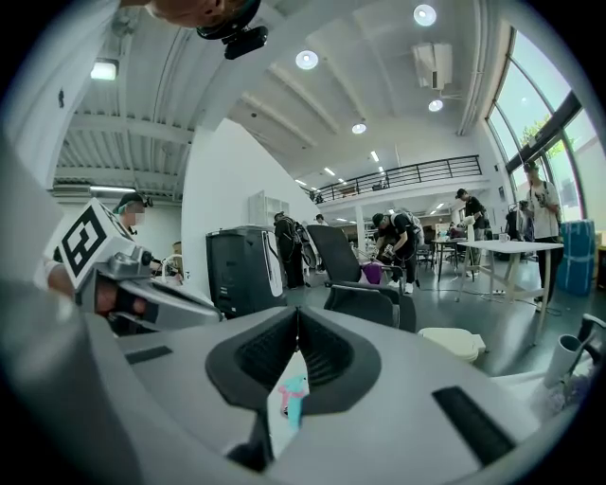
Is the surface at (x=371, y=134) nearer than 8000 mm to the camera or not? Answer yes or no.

Yes

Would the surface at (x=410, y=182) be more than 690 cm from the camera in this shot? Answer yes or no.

No

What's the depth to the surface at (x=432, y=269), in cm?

264.6 cm

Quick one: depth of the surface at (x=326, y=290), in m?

2.410 m

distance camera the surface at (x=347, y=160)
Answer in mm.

5417 mm

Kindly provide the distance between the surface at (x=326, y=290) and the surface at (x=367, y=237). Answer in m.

3.602 m

